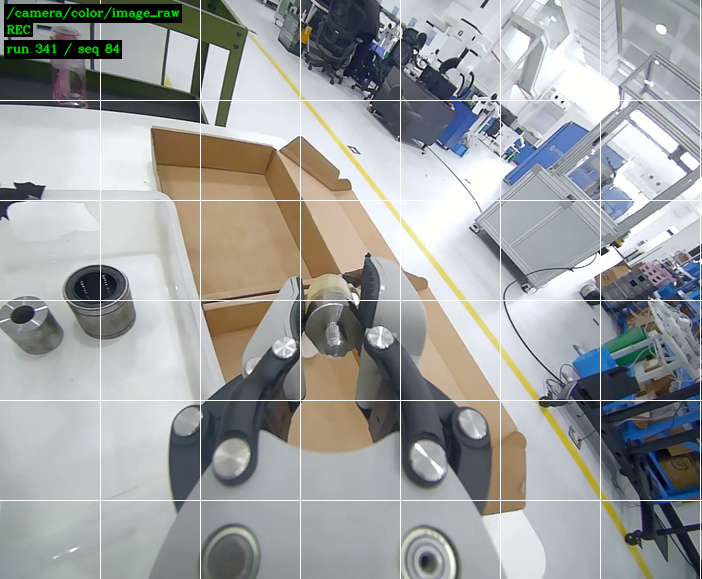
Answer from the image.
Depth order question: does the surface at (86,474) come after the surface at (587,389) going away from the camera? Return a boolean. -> False
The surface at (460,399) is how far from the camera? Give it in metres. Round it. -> ~0.5 m
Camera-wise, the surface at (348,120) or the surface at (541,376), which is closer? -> The surface at (541,376)
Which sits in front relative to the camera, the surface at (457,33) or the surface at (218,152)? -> The surface at (218,152)
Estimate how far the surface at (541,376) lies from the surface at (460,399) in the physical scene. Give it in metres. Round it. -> ~1.9 m
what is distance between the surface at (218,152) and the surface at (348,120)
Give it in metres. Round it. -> ~3.1 m
